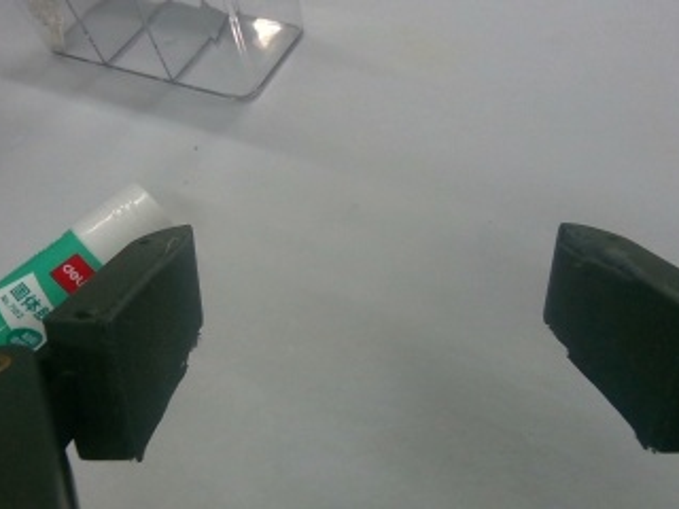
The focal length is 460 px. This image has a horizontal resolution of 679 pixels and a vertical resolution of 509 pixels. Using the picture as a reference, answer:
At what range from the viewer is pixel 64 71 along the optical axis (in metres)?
0.234

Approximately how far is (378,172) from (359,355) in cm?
7.5

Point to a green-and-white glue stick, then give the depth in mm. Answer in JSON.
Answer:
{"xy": [20, 295], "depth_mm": 138}

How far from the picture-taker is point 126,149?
0.201 metres

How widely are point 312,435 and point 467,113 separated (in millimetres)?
143

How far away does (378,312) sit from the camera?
0.151 m

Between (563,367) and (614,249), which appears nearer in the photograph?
(614,249)

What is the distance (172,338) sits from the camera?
0.086 metres

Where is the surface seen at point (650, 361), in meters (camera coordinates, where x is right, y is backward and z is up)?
(0.048, -0.071, -0.017)

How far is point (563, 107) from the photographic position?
192mm

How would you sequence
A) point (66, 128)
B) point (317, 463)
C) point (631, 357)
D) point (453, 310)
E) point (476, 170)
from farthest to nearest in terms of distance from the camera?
point (66, 128), point (476, 170), point (453, 310), point (317, 463), point (631, 357)

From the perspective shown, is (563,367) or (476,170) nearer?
(563,367)

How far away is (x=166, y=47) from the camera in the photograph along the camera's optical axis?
0.203 metres

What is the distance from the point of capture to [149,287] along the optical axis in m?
0.078

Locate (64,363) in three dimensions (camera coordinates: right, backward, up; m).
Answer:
(-0.040, -0.068, -0.016)

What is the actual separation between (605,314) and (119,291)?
8.1cm

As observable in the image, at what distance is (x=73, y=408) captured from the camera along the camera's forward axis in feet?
0.225

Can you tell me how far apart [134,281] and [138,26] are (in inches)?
6.55
